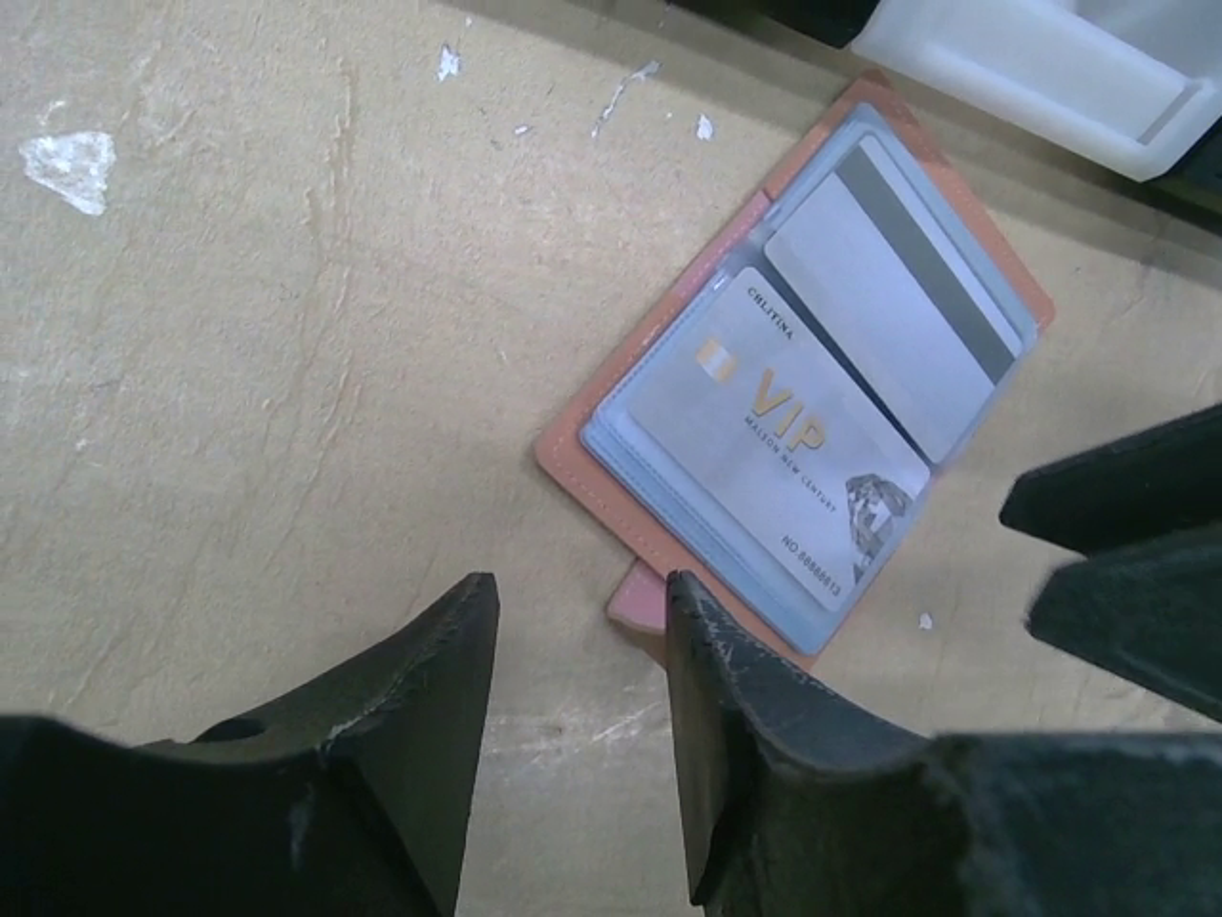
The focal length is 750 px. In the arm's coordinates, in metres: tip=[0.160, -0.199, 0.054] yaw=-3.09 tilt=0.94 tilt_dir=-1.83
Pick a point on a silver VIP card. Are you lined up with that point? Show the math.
Silver VIP card: pixel (764, 438)
Where the gripper would land if lowered straight down: (522, 571)
Error right in the picture ≈ 0.065 m
Error up in the picture ≈ 0.035 m
Picture right, in the arm's axes = (cos(yaw), sin(yaw)) = (cos(-3.09), sin(-3.09)) = (-0.999, -0.052)
Picture up, in the arm's axes = (-sin(yaw), cos(yaw)) = (0.052, -0.999)
Move = error right × picture right + error up × picture up = 0.065 × (-0.999, -0.052) + 0.035 × (0.052, -0.999) = (-0.063, -0.038) m
New position = tip + move = (0.160, -0.199) + (-0.063, -0.038) = (0.097, -0.237) m
Distance to move = √((-0.063)² + (-0.038)²) = 0.074 m
Lined up (within 0.02 m)? 0.074 ≥ 0.02, so no
